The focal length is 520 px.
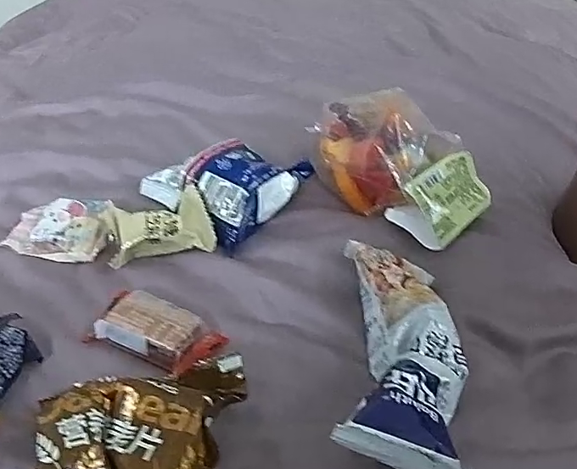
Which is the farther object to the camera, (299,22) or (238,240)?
(299,22)

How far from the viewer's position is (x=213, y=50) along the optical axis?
21.11 inches

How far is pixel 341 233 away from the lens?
1.002ft

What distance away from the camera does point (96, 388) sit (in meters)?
0.178

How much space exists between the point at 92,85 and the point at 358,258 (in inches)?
13.65

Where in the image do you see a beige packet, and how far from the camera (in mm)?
[155, 233], 285 mm

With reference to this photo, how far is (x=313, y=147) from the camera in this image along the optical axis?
379 mm

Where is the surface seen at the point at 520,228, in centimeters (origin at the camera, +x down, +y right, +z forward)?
(-1.0, 15.6, 33.0)

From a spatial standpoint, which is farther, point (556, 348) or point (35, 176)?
point (35, 176)

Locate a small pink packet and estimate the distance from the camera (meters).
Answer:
(58, 228), 0.298 meters

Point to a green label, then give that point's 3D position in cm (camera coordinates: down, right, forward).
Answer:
(448, 194), at (-2.6, 9.5, 30.2)

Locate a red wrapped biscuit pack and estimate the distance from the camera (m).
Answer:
[155,331], 0.237 m

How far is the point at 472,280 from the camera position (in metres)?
0.284

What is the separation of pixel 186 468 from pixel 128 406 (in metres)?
0.033

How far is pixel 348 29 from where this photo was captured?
607mm

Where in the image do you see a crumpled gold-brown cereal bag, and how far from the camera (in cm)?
(135, 459), 15.8 cm

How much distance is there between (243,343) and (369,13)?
58.3cm

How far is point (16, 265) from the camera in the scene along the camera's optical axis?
27.7 centimetres

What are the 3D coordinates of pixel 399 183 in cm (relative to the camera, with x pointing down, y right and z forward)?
(-3.1, 6.3, 29.7)

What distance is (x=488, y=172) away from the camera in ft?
1.250

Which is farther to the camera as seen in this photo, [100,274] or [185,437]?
[100,274]

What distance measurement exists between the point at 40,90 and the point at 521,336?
1.581ft
